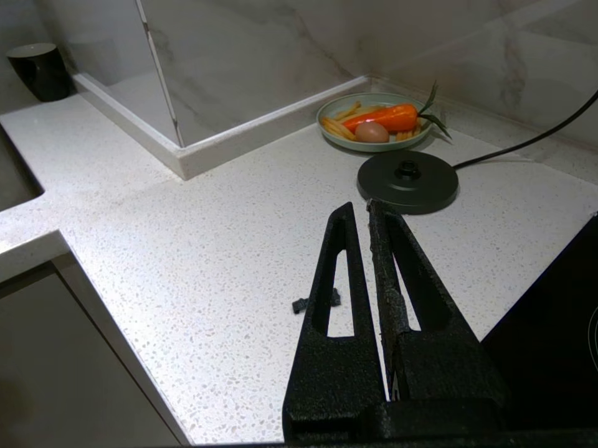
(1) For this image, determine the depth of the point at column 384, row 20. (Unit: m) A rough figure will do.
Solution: Depth: 0.69 metres.
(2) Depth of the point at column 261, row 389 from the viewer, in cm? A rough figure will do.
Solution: It's about 35 centimetres away.
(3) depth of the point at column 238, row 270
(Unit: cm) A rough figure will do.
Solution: 46 centimetres.
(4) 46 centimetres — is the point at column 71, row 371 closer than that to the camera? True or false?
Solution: False
